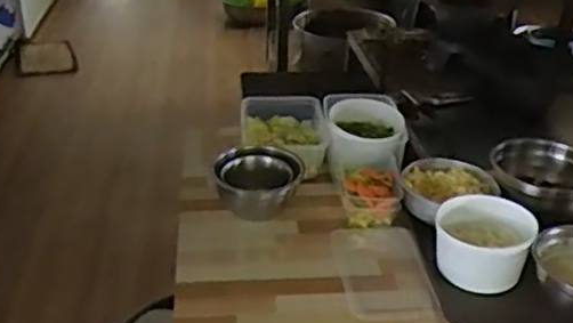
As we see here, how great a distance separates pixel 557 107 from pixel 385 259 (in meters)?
1.019

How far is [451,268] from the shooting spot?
4.183 ft

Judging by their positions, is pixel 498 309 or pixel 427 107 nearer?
pixel 498 309

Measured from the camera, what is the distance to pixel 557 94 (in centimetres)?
205.9

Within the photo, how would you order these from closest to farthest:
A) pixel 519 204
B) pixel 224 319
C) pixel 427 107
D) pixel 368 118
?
pixel 224 319 < pixel 519 204 < pixel 368 118 < pixel 427 107

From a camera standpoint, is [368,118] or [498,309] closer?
[498,309]

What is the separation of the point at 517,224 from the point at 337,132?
1.451ft

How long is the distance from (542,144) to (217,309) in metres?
0.769

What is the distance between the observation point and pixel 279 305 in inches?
48.01

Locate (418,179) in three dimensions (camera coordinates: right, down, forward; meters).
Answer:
(0.274, 0.038, 1.482)

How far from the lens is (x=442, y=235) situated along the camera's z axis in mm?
1281

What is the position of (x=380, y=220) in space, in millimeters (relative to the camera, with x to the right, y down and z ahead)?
(186, 118, 1401)

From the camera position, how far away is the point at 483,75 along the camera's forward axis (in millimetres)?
2067

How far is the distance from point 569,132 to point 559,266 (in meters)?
0.931

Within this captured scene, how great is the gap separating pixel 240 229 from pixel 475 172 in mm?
503

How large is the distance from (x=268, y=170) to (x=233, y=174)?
0.251 ft

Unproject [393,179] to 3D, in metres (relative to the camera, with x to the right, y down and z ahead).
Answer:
(0.219, 0.038, 1.462)

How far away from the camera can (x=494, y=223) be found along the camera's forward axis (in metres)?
1.313

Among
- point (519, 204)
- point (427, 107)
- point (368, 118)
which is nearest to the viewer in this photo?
point (519, 204)

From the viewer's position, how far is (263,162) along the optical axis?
58.30 inches

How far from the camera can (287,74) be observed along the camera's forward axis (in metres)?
2.595

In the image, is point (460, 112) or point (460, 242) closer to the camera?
point (460, 242)

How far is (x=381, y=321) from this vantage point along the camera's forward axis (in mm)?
1194
